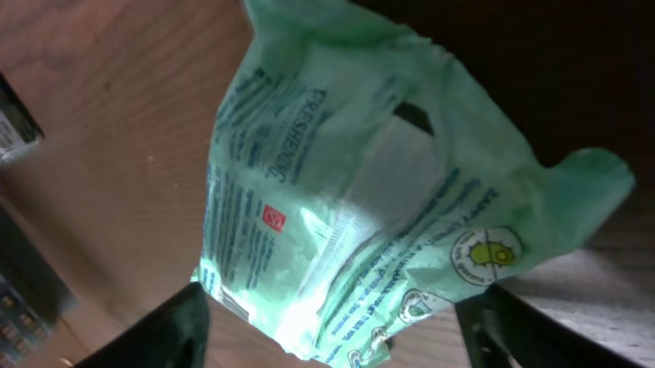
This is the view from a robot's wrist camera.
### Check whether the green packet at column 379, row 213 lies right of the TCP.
Yes

